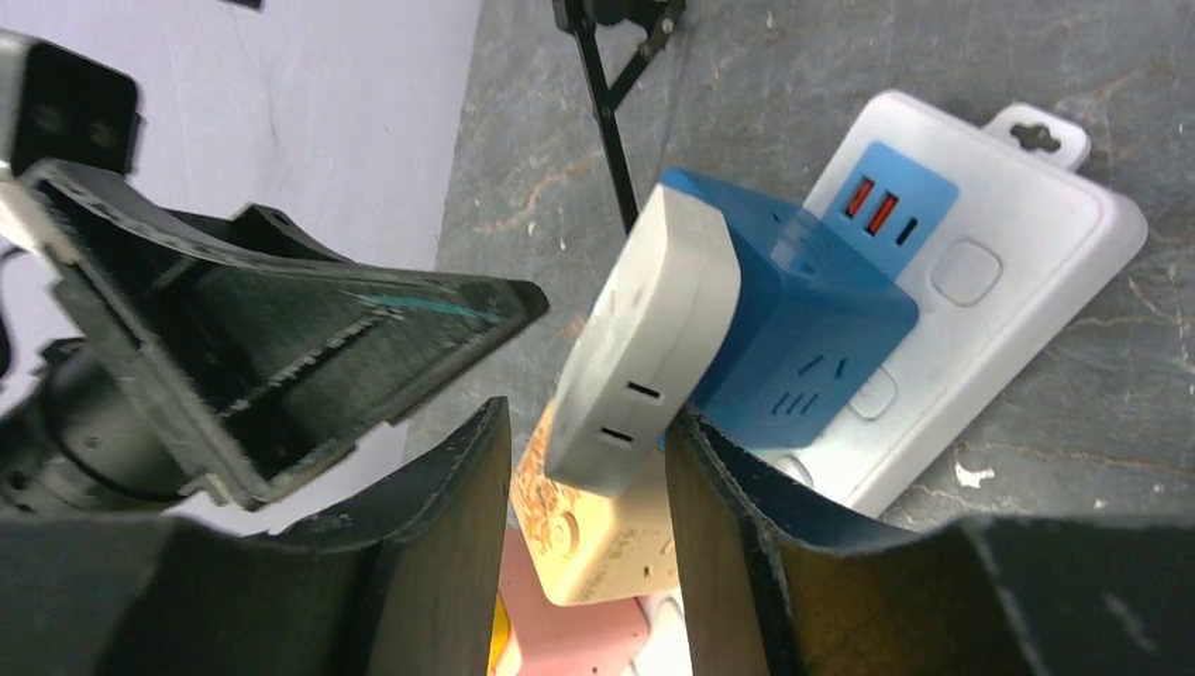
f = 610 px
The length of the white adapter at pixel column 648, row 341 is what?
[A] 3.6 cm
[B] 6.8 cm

[B] 6.8 cm

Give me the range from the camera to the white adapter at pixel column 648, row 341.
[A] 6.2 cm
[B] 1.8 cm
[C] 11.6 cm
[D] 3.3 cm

[C] 11.6 cm

